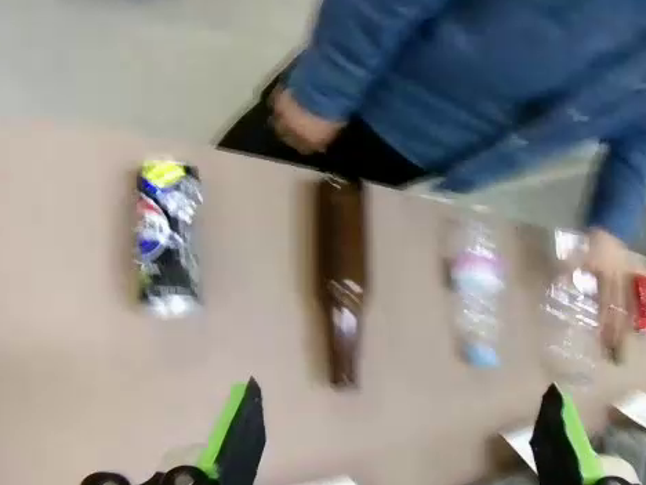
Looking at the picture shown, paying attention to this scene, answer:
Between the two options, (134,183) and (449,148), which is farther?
(449,148)

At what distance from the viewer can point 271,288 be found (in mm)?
453

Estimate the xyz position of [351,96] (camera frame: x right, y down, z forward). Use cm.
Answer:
(3.1, -16.9, 56.0)

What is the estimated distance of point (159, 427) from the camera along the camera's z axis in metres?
0.370

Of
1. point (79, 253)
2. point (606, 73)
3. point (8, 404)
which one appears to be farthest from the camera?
point (606, 73)

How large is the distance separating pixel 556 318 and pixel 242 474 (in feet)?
2.263

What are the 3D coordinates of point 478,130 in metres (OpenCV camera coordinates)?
(0.190, -0.141, 0.591)

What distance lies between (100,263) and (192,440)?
0.531 ft

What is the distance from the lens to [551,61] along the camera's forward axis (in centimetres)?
45.0

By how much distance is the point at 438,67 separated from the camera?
52.0 centimetres

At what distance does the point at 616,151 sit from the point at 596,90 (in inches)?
8.58

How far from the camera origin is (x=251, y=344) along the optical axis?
43.0cm

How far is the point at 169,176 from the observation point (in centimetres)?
37.2

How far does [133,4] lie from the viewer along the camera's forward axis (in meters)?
1.365

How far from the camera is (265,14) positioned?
5.360ft

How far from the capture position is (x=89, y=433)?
340 mm

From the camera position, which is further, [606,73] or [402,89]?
[402,89]

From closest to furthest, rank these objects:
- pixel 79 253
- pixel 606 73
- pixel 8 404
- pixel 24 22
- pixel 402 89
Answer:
pixel 8 404 → pixel 79 253 → pixel 606 73 → pixel 402 89 → pixel 24 22

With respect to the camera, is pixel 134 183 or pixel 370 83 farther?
pixel 370 83

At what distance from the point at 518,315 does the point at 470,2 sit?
0.412m

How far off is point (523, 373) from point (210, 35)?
4.506ft

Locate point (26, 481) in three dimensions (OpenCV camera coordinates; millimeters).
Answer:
(-230, 174, 303)

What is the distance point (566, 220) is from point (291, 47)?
5.536 ft
